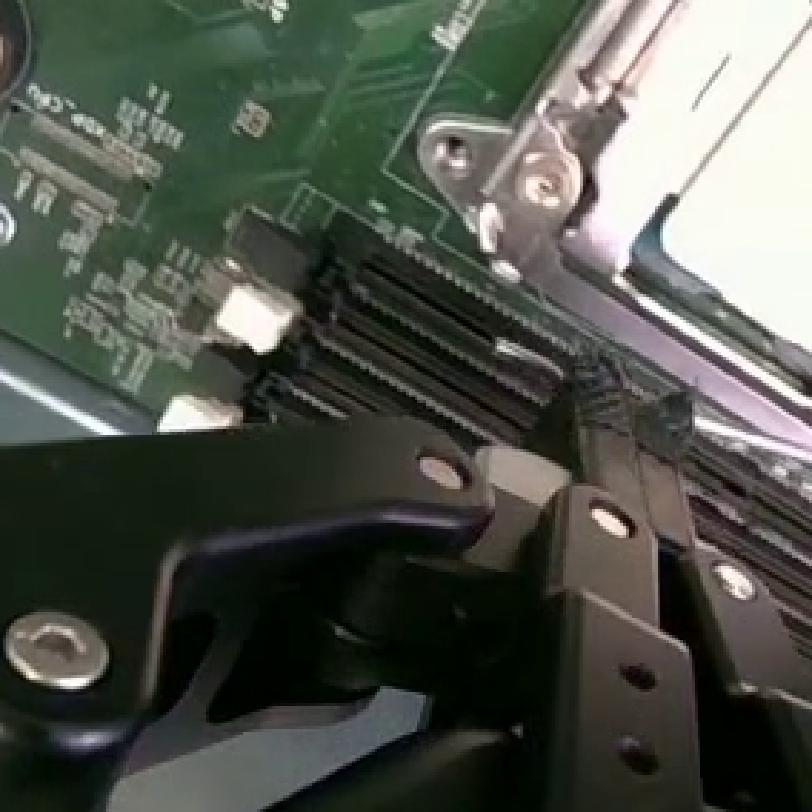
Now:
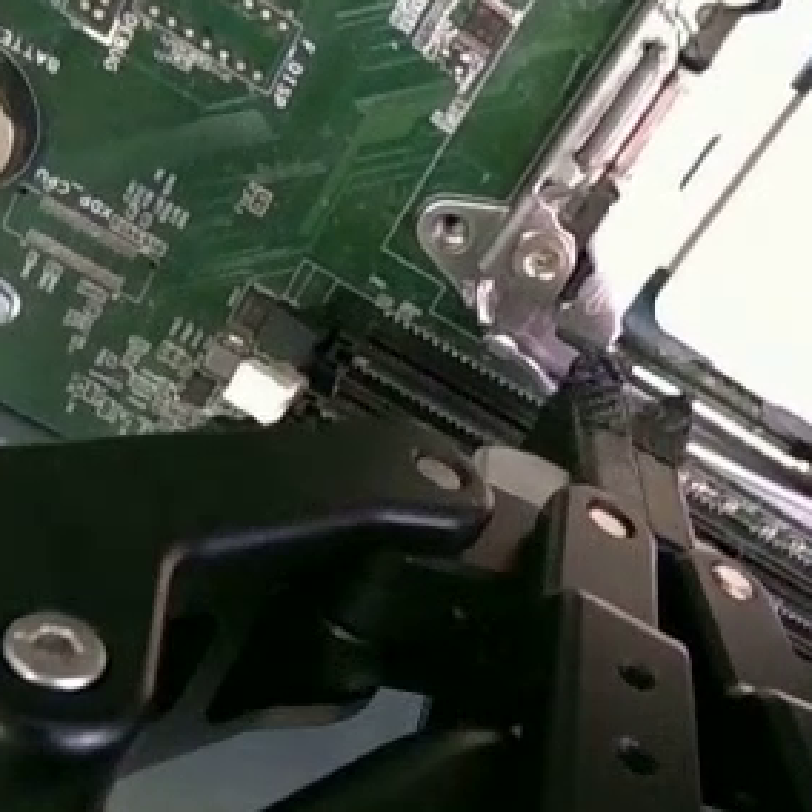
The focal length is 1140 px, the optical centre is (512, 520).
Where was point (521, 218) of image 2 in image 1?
[525, 140]
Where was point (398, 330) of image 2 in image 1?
[399, 256]
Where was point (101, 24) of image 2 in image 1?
out of view
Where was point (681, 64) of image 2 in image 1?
out of view
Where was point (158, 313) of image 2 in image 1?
[154, 236]
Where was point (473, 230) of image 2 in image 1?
[476, 153]
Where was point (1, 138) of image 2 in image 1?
out of view
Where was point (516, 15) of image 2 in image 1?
out of view
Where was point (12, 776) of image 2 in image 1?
on the gripper
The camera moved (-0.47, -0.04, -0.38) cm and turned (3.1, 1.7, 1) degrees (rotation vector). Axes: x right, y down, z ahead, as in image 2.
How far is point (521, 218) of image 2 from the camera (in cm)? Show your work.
Match in image 1: (525, 140)
Lens distortion: small
Without the rotation = (525, 140) rotated by (-3.1, -1.7, -1) degrees = (485, 207)
Disparity in x = 485 − 521 = -36 px
Pixels from centre = 485 − 512 = -27 px
Depth = (focal length × move right − pixels from centre × move ahead) ÷ disparity = (1140 × (-0.47) − (-27) × (-0.38)) ÷ (-36) = (-535.8 − 10.26) ÷ (-36) = -546.06 ÷ (-36) = 15.2 cm
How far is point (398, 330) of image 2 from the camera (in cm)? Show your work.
Match in image 1: (399, 256)
Lens distortion: small
Without the rotation = (399, 256) rotated by (-3.1, -1.7, -1) degrees = (362, 322)
Disparity in x = 362 − 398 = -36 px
Pixels from centre = 362 − 512 = -150 px
Depth = (focal length × move right − pixels from centre × move ahead) ÷ disparity = (1140 × (-0.47) − (-150) × (-0.38)) ÷ (-36) = (-535.8 − 57) ÷ (-36) = -592.8 ÷ (-36) = 16.5 cm
